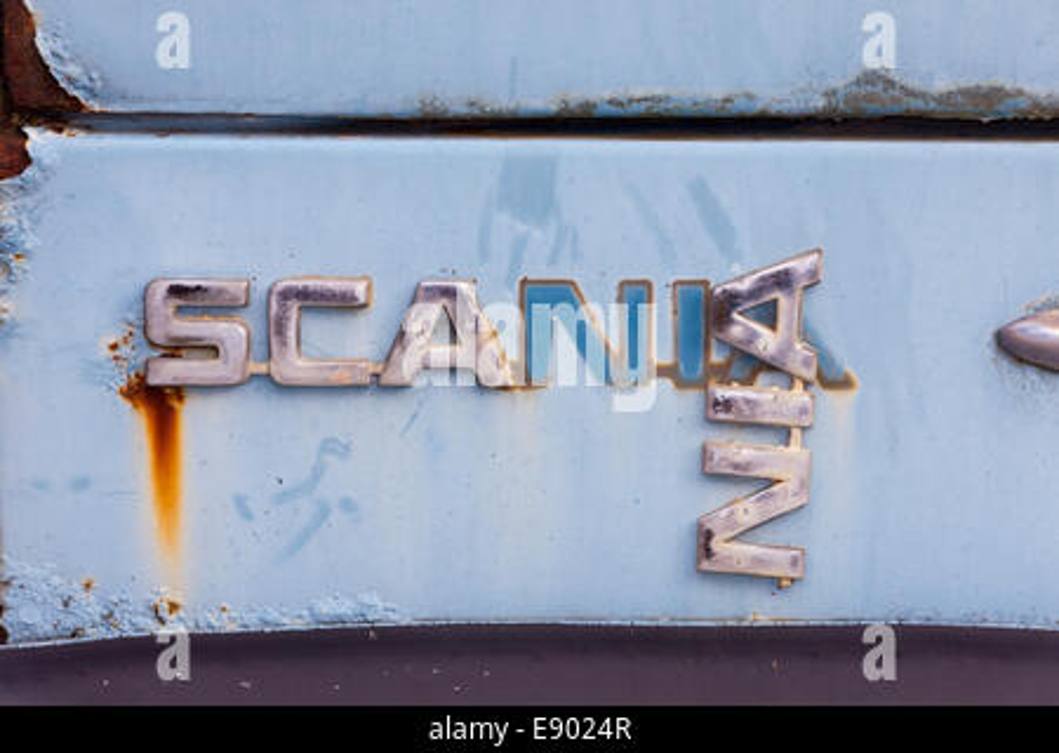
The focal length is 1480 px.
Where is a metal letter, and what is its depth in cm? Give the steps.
Location: (754, 509)
Endpoints: (742, 572), (766, 445)
Size in pixels = √((766 − 742)² + (572 − 445)²) = 129 px
Actual size ≈ 5.0 cm
Distance from the camera = focal length × actual size ÷ size in pixels = 1480 × 5.0 ÷ 129 = 57.4 cm
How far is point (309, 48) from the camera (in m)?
0.566
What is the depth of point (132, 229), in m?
0.565
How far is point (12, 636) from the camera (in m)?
0.577
